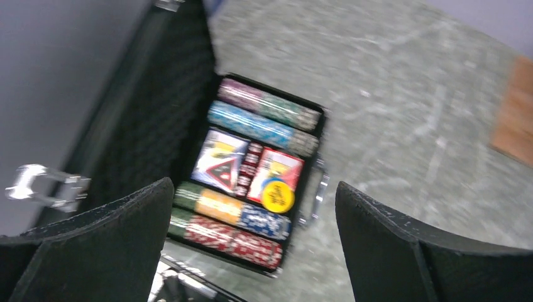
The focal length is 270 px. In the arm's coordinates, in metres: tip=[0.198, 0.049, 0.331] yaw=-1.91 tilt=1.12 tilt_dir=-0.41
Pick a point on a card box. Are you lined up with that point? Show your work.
Card box: pixel (280, 169)
Going straight down, the gripper lands at: (236, 203)
Gap right in the picture ≈ 0.071 m
Gap up in the picture ≈ 0.058 m
Picture right, in the arm's axes = (cos(yaw), sin(yaw)) = (cos(-1.91), sin(-1.91)) = (-0.333, -0.943)
Picture up, in the arm's axes = (-sin(yaw), cos(yaw)) = (0.943, -0.333)
Move = gap right × picture right + gap up × picture up = 0.071 × (-0.333, -0.943) + 0.058 × (0.943, -0.333) = (0.031, -0.086) m
New position = tip + move = (0.198, 0.049) + (0.031, -0.086) = (0.229, -0.037) m
Length of the move = √(0.031² + (-0.086)²) = 0.091 m
Lined up (within 0.02 m)? 0.091 ≥ 0.02, so no
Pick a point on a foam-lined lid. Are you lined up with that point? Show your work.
Foam-lined lid: pixel (142, 113)
Going straight down, the gripper lands at: (236, 203)
Gap right in the picture ≈ -0.105 m
Gap up in the picture ≈ 0.083 m
Picture right, in the arm's axes = (cos(yaw), sin(yaw)) = (cos(-1.91), sin(-1.91)) = (-0.333, -0.943)
Picture up, in the arm's axes = (-sin(yaw), cos(yaw)) = (0.943, -0.333)
Move = gap right × picture right + gap up × picture up = -0.105 × (-0.333, -0.943) + 0.083 × (0.943, -0.333) = (0.113, 0.071) m
New position = tip + move = (0.198, 0.049) + (0.113, 0.071) = (0.311, 0.120) m
Length of the move = √(0.113² + 0.071²) = 0.133 m
Lined up (within 0.02 m)? 0.133 ≥ 0.02, so no
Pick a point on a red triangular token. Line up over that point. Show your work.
Red triangular token: pixel (220, 165)
Going straight down, the gripper lands at: (236, 203)
Gap right in the picture ≈ -0.027 m
Gap up in the picture ≈ 0.061 m
Picture right, in the arm's axes = (cos(yaw), sin(yaw)) = (cos(-1.91), sin(-1.91)) = (-0.333, -0.943)
Picture up, in the arm's axes = (-sin(yaw), cos(yaw)) = (0.943, -0.333)
Move = gap right × picture right + gap up × picture up = -0.027 × (-0.333, -0.943) + 0.061 × (0.943, -0.333) = (0.067, 0.005) m
New position = tip + move = (0.198, 0.049) + (0.067, 0.005) = (0.265, 0.054) m
Length of the move = √(0.067² + 0.005²) = 0.067 m
Lined up before moving (within 0.02 m)? 0.067 ≥ 0.02, so no
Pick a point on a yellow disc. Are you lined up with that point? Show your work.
Yellow disc: pixel (277, 197)
Going straight down, the gripper lands at: (236, 203)
Gap right in the picture ≈ 0.065 m
Gap up in the picture ≈ 0.010 m
Picture right, in the arm's axes = (cos(yaw), sin(yaw)) = (cos(-1.91), sin(-1.91)) = (-0.333, -0.943)
Picture up, in the arm's axes = (-sin(yaw), cos(yaw)) = (0.943, -0.333)
Move = gap right × picture right + gap up × picture up = 0.065 × (-0.333, -0.943) + 0.010 × (0.943, -0.333) = (-0.012, -0.065) m
New position = tip + move = (0.198, 0.049) + (-0.012, -0.065) = (0.186, -0.016) m
Length of the move = √((-0.012)² + (-0.065)²) = 0.066 m
Lined up (within 0.02 m)? 0.066 ≥ 0.02, so no
